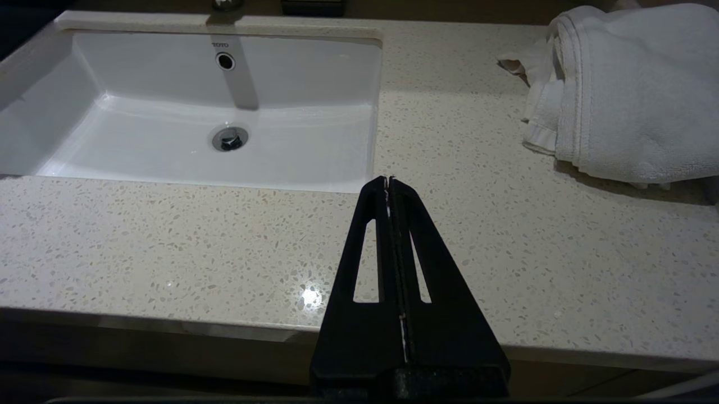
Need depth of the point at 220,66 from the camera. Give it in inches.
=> roughly 21.7 in
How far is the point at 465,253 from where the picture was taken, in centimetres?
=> roughly 25.1 cm
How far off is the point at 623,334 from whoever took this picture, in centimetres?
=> roughly 21.1 cm
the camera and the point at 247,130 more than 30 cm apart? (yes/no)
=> yes
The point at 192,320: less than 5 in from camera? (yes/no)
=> no
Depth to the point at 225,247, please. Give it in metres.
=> roughly 0.251 m
